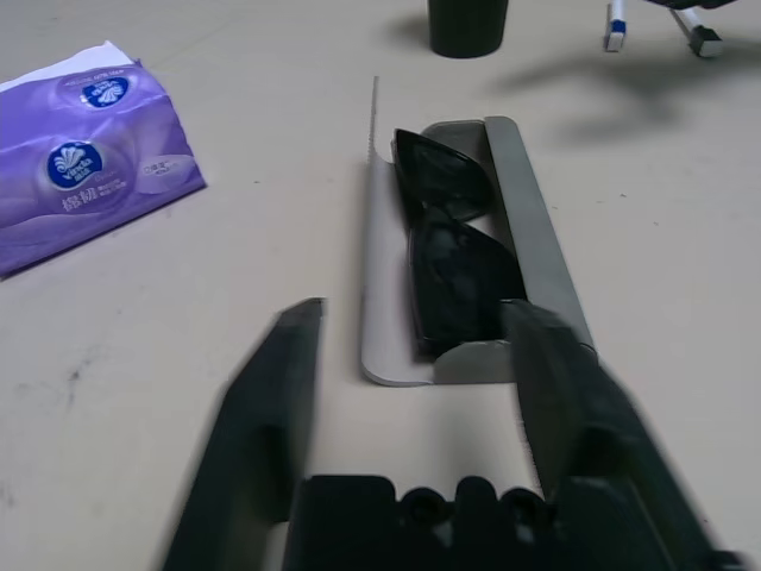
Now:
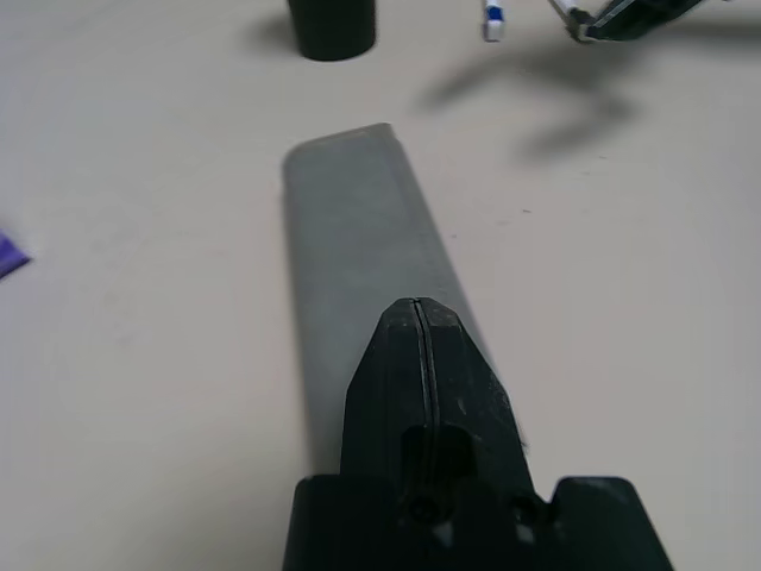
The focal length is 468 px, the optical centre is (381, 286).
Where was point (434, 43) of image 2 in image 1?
[554, 49]
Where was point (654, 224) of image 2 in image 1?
[741, 219]
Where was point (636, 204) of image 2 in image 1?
[726, 200]
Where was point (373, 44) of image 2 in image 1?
[498, 47]
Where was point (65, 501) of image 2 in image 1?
[226, 349]
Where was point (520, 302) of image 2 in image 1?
[601, 265]
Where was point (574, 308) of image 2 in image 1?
[650, 275]
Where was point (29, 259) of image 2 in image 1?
[205, 185]
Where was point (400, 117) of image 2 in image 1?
[514, 109]
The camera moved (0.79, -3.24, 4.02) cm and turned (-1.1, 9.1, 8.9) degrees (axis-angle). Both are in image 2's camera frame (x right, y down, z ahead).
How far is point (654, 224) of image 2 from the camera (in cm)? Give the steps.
In image 1: (741, 219)
Lens distortion: small
With the camera's turn undone = (741, 219) rotated by (1.1, -9.1, -8.9) degrees = (623, 172)
Parallax in y = 172 - 224 = -52 px
Pixels from centre = 172 - 286 = -114 px
Depth = (focal length * move down - pixels from centre * move ahead) / parallax = (468 * (-3.24) - (-114) * 4.02) / (-52) = (-1516.32 - (-458.28)) / (-52) = -1058.04 / (-52) = 20.3 cm
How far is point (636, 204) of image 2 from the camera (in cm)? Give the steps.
In image 1: (726, 200)
Lens distortion: small
With the camera's turn undone = (726, 200) rotated by (1.1, -9.1, -8.9) degrees = (608, 157)
Parallax in y = 157 - 204 = -47 px
Pixels from centre = 157 - 286 = -129 px
Depth = (focal length * move down - pixels from centre * move ahead) / parallax = (468 * (-3.24) - (-129) * 4.02) / (-47) = (-1516.32 - (-518.58)) / (-47) = -997.74 / (-47) = 21.2 cm
